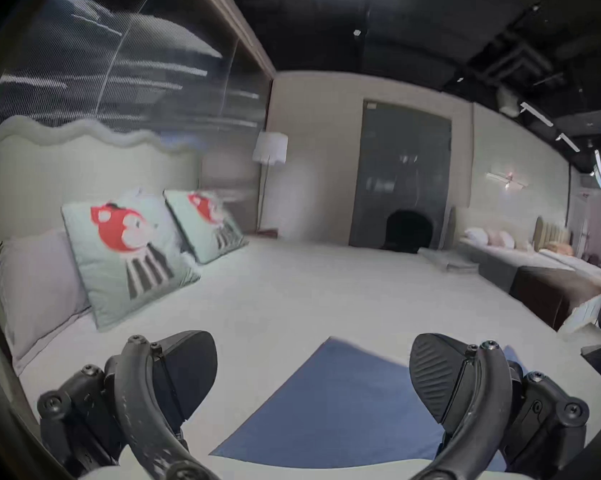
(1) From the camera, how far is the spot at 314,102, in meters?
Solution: ~2.537 meters.
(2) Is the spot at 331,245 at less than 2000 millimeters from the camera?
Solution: Yes.
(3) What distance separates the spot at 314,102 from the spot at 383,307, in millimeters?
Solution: ~2958 millimeters.
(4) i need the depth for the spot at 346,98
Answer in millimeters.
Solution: ~2446 millimeters.
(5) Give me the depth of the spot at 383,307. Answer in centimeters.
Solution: ~60.1 centimeters.
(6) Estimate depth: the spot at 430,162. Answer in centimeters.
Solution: ~244.2 centimeters.
